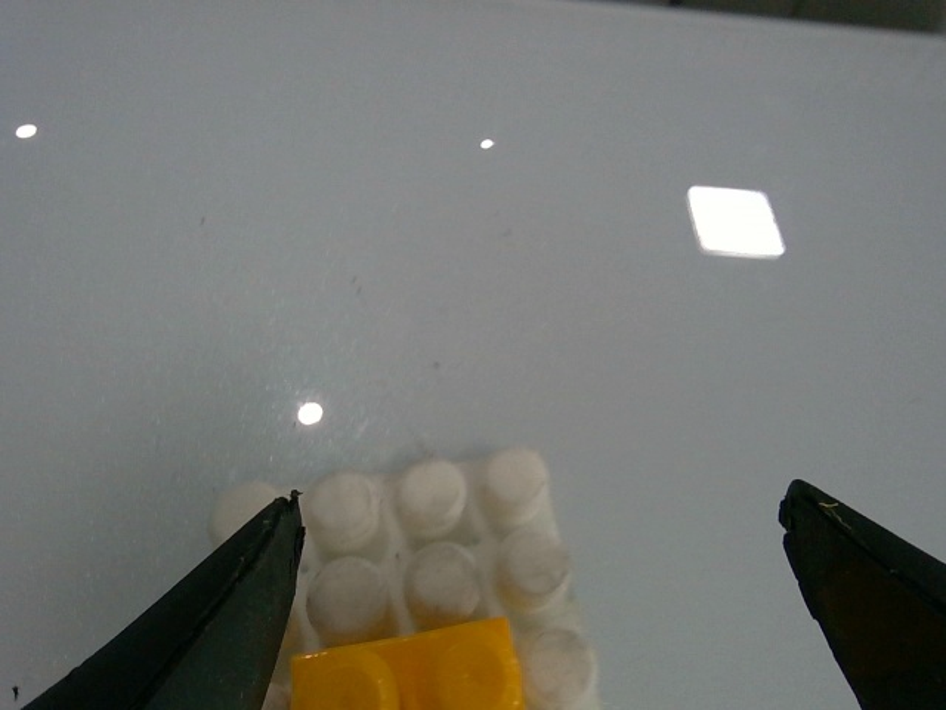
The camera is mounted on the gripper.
| sideways and up-down end effector shift to the yellow block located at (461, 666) (cm) | left 1.2, then down 7.4 |
| the yellow block approach depth from the gripper tips (cm) | 1.5 |
